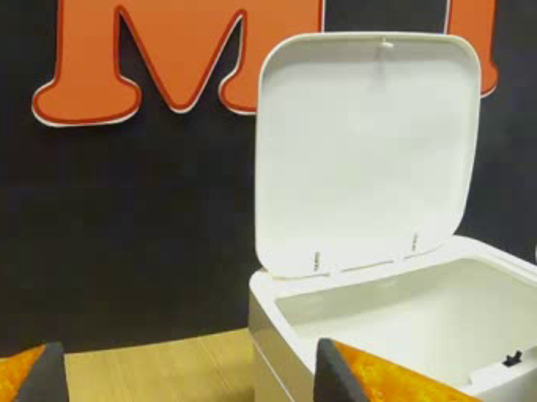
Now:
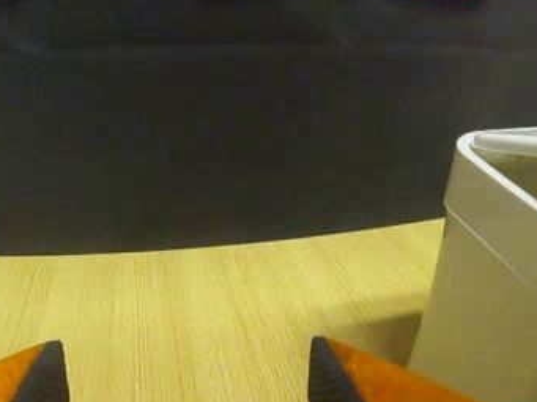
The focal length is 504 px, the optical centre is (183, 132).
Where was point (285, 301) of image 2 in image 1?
[161, 397]
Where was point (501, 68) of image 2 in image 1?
hidden
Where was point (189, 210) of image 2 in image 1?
[60, 316]
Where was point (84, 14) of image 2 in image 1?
out of view
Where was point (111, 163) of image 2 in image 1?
out of view
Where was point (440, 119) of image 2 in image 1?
hidden
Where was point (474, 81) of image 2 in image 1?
hidden
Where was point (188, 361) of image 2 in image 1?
out of view
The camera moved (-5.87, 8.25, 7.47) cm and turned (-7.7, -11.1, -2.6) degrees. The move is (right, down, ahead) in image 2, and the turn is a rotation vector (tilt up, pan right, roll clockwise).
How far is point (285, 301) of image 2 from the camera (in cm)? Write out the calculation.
Match in image 1: (161, 397)
Lens distortion: too large to triangulate
Depth by eye ≈ 52.7 cm
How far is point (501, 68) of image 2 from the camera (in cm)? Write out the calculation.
Match in image 1: hidden, so can't triangulate
Depth by eye ≈ 58.3 cm
